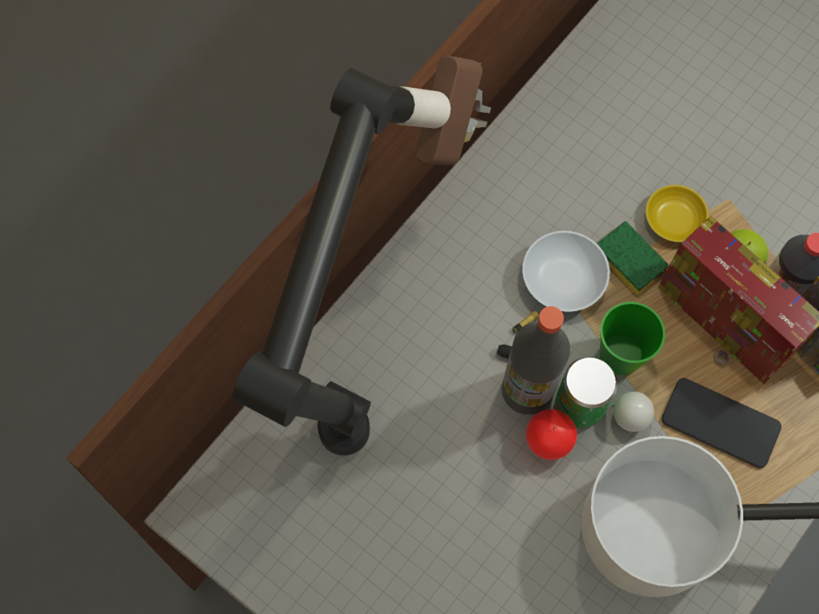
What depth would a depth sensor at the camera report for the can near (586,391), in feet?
5.8
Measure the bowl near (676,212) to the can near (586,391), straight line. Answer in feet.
1.2
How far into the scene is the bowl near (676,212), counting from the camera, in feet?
6.5
